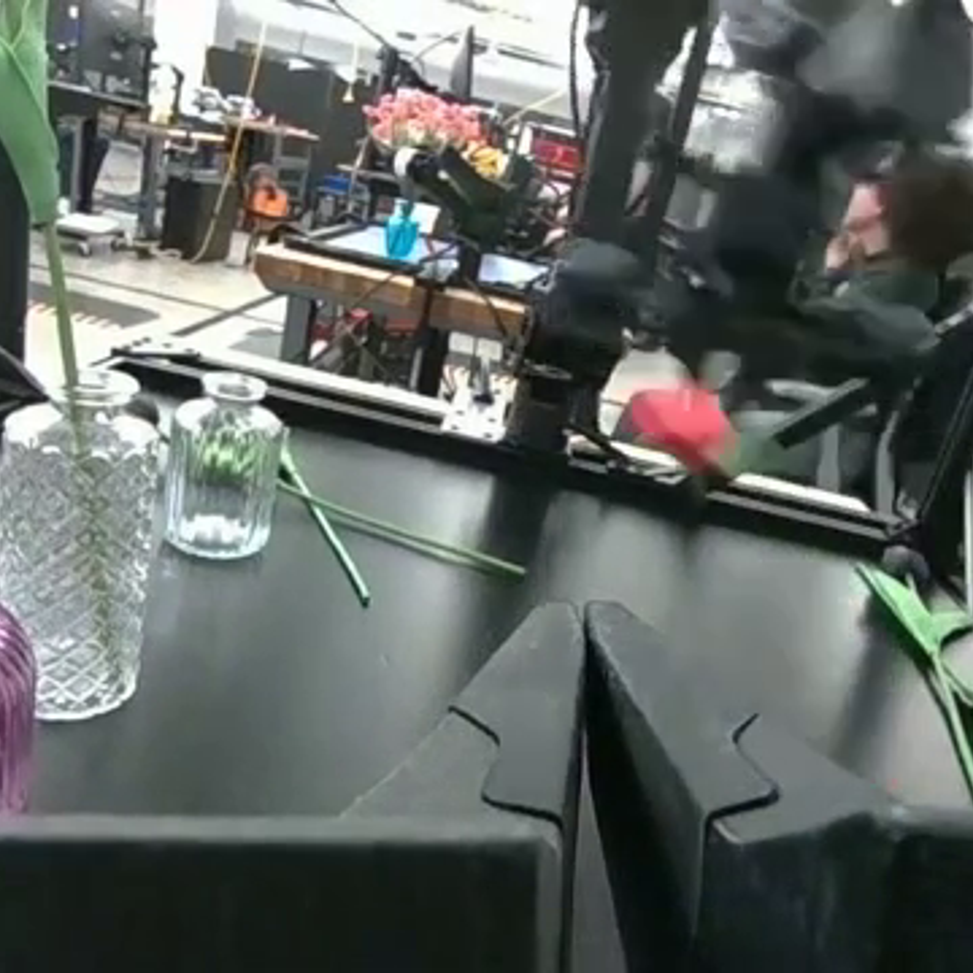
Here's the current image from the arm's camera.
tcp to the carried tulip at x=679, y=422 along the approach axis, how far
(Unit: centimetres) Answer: ~32.9 cm
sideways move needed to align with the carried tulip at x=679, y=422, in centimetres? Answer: 7.4 cm to the right
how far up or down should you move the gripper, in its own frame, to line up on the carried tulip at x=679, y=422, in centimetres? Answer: 6.1 cm down
